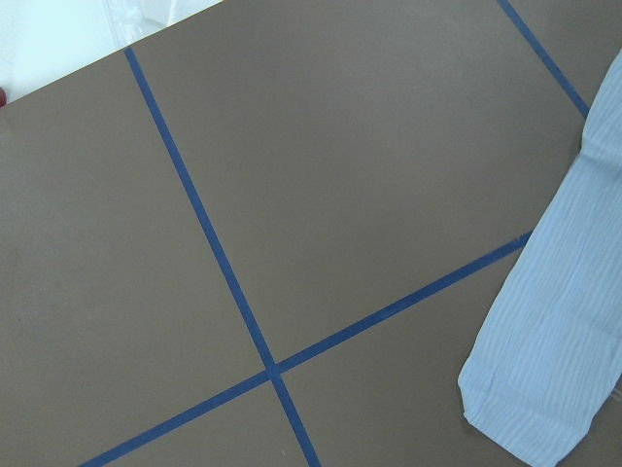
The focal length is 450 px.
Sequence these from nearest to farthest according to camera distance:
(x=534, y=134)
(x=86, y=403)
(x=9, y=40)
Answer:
1. (x=86, y=403)
2. (x=534, y=134)
3. (x=9, y=40)

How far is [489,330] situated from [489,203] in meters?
0.124

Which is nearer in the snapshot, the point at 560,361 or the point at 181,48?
the point at 560,361

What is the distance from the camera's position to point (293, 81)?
0.499m

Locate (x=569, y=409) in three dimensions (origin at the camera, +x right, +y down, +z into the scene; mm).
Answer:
(227, 152, 397)

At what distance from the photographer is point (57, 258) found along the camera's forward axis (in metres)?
0.468

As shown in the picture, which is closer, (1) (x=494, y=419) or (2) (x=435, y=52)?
(1) (x=494, y=419)

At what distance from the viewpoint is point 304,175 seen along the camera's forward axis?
47.1 centimetres

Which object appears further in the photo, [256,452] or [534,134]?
[534,134]

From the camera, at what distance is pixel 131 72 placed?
20.37 inches

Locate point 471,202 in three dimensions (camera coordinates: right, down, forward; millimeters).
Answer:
(160, -33, 451)

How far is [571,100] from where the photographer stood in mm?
471

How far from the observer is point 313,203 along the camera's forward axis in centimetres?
46.3

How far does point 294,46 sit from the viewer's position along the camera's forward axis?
51.0 cm

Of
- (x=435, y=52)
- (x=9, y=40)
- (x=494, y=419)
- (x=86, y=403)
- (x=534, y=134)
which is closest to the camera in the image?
(x=494, y=419)

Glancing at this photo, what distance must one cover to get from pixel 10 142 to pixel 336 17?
1.297 feet

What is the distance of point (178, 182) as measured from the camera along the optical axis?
1.574 feet

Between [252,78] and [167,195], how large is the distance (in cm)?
16.0

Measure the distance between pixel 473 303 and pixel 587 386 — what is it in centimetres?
12.0

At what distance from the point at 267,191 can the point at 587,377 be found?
1.136 feet

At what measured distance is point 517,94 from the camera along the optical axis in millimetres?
477

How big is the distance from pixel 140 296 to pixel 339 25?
1.201 feet

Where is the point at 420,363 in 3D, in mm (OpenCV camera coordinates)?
(100, 117, 418)
